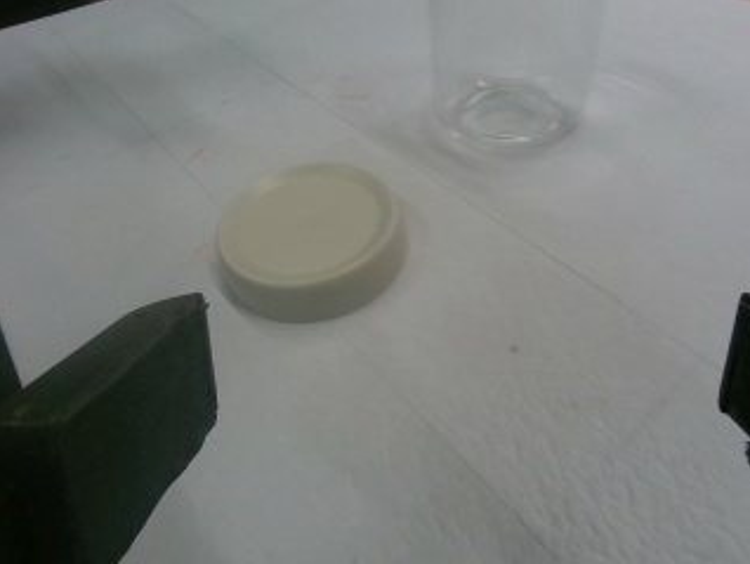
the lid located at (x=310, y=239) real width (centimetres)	7.9
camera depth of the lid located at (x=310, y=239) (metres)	0.218
